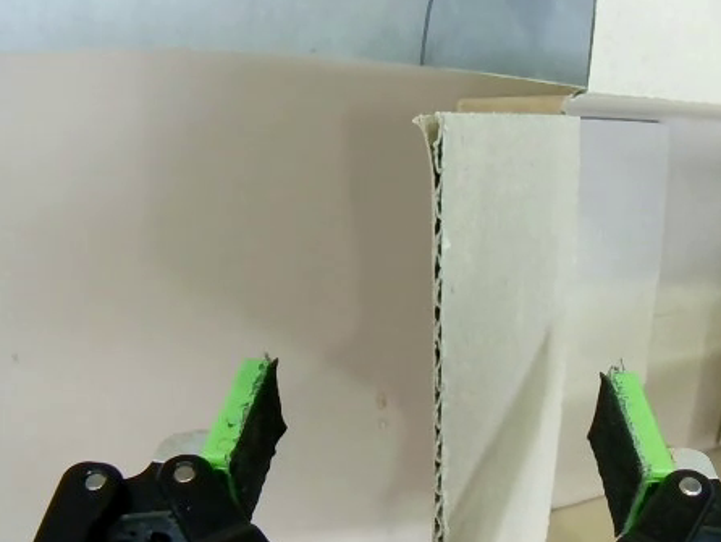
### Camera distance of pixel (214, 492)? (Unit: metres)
That's 0.097 m.

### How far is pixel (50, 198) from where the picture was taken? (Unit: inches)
9.7 in from the camera.

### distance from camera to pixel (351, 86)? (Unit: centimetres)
Pixel (351, 86) sits about 26.4 cm away.

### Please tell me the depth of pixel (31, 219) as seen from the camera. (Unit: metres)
Roughly 0.245 m from the viewpoint.

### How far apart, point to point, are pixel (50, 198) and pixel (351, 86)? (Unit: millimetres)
Roughly 151 mm.

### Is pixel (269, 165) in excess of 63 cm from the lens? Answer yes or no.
No.

